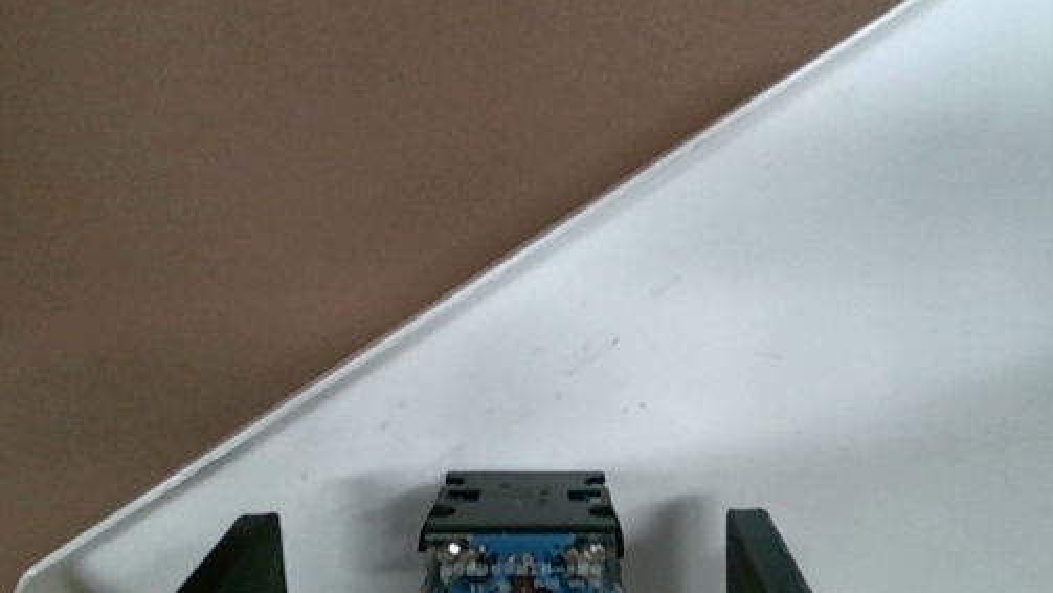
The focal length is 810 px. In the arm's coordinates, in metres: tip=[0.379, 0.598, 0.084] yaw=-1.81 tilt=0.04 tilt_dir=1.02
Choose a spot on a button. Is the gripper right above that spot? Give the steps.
Button: at (516, 589)
Going straight down, the gripper lands at: (504, 531)
Offset right in the picture: about 0.003 m
Offset up in the picture: about 0.000 m
Picture right, in the arm's axes = (cos(yaw), sin(yaw)) = (cos(-1.81), sin(-1.81)) = (-0.237, -0.972)
Picture up, in the arm's axes = (-sin(yaw), cos(yaw)) = (0.972, -0.237)
Move = offset right * picture right + offset up * picture up = 0.003 * (-0.237, -0.972) + 0.000 * (0.972, -0.237) = (-0.001, -0.003) m
Target = tip + move = (0.379, 0.598) + (-0.001, -0.003) = (0.378, 0.595) m
Distance to move = sqrt((-0.001)^2 + (-0.003)^2) = 0.003 m
Lined up (within 0.02 m)? 0.003 < 0.02, so yes
